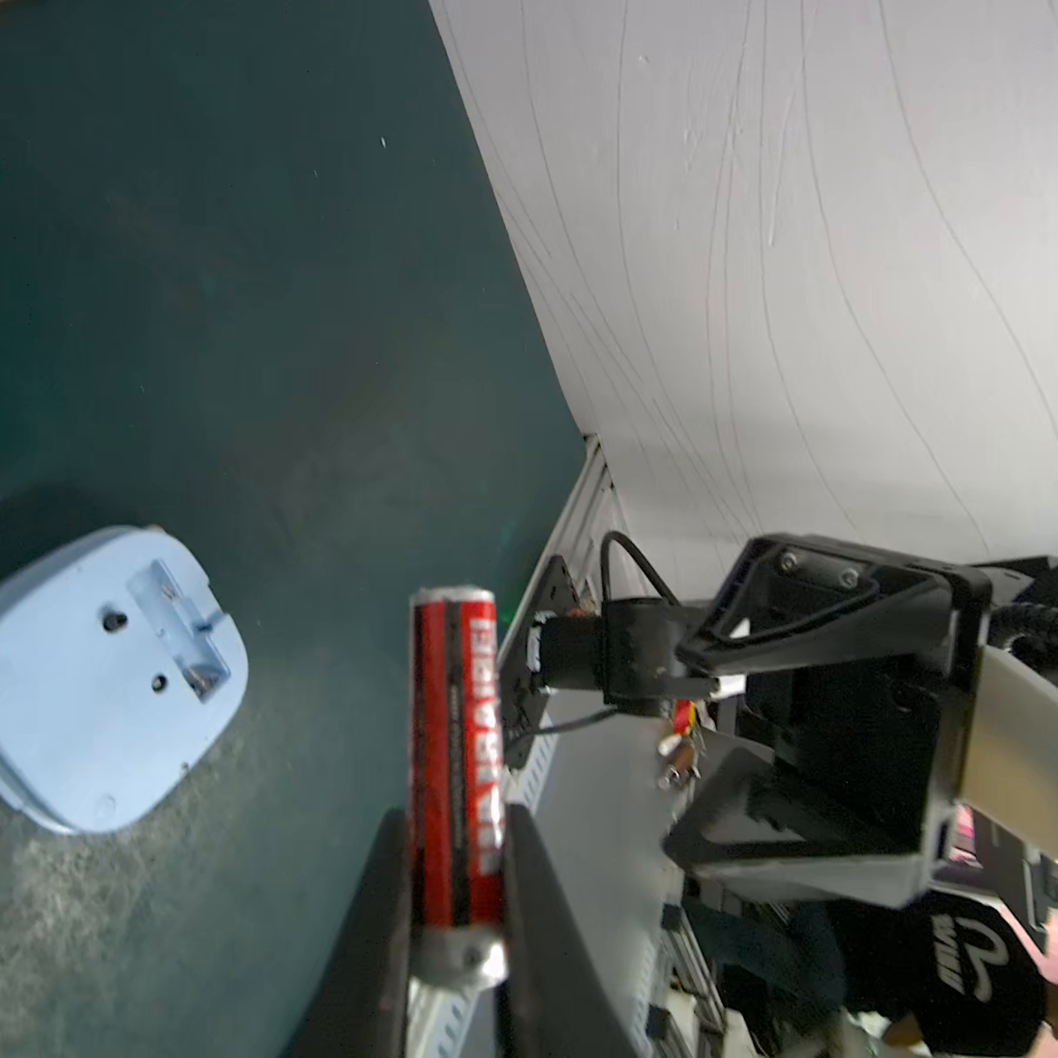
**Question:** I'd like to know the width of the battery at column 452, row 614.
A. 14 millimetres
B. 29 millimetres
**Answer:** A

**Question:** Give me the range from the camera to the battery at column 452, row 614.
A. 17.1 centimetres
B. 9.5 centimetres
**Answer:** B

